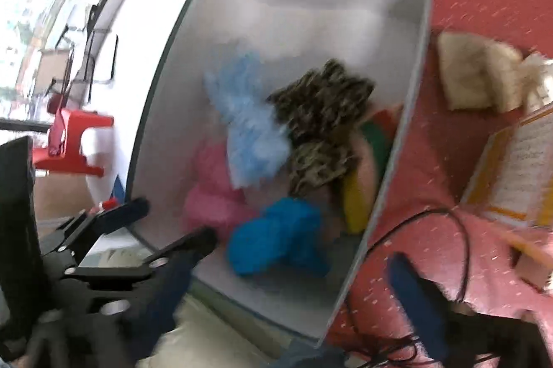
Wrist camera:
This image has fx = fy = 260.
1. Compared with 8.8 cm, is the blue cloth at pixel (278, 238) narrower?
Yes.
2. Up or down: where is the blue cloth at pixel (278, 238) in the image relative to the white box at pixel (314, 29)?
Down.
